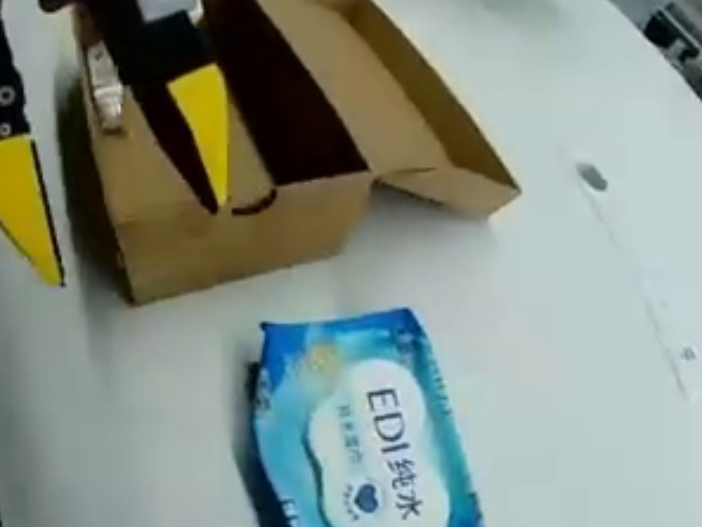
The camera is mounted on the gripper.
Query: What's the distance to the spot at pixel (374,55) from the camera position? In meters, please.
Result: Its depth is about 0.496 m.
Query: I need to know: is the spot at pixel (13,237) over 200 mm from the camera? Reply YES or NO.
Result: NO.
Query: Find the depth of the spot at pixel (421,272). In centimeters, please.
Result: Its depth is about 38.0 cm.
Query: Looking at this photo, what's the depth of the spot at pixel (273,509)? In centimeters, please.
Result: Its depth is about 26.4 cm.
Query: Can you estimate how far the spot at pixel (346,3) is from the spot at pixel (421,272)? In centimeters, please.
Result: They're about 33.5 cm apart.
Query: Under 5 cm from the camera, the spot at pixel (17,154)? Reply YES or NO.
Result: NO.
